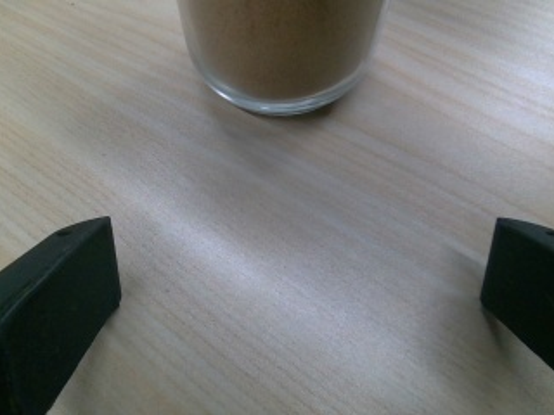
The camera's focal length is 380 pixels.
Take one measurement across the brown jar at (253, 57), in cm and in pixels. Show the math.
Real size: about 4.6 cm
Edge pixels: (191, 57), (367, 57)
Size in the image = 367 - 191 = 176 px
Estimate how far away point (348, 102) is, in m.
0.111
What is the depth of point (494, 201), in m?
0.097
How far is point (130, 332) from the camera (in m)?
0.082
